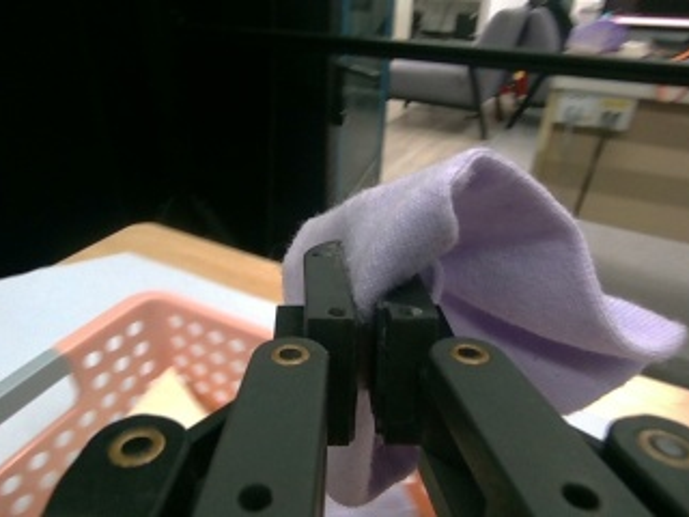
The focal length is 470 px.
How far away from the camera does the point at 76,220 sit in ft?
4.226

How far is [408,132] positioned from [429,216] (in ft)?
10.338

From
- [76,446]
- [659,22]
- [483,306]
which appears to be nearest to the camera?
[483,306]

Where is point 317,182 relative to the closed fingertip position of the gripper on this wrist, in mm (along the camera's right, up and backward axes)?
(-89, 247, -1361)

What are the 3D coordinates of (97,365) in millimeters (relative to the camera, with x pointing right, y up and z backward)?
(-135, -59, -248)

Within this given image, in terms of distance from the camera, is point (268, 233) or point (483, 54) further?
point (268, 233)

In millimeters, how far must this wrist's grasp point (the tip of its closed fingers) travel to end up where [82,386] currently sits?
202

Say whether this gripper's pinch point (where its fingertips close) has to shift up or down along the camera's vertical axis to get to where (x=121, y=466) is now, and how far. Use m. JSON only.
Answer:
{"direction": "down", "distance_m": 0.018}

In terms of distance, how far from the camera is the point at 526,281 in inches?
4.10

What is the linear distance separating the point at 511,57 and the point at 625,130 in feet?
1.508

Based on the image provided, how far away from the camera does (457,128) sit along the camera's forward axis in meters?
3.208

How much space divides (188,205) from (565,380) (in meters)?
1.490

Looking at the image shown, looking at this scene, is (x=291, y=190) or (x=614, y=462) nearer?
(x=614, y=462)

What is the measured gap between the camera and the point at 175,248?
511 mm

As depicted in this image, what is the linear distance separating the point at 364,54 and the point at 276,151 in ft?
1.413

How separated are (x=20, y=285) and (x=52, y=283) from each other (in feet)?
0.093

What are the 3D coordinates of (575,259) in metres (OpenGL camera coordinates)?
(0.046, 0.000, -0.097)

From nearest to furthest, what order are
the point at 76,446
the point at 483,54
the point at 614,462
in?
1. the point at 614,462
2. the point at 76,446
3. the point at 483,54

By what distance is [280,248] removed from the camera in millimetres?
1523

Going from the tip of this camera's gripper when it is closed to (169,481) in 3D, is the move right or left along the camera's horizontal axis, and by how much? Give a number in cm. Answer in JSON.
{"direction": "left", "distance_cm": 2.1}

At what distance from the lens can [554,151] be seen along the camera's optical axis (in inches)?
50.53

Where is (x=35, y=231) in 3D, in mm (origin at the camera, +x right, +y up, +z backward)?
(-816, 71, -1180)

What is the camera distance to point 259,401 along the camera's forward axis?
0.061 meters

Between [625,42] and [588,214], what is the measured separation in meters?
0.481

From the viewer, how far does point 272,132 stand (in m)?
1.321

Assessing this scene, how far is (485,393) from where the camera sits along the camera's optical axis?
0.210ft

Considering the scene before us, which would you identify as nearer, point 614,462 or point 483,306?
point 614,462
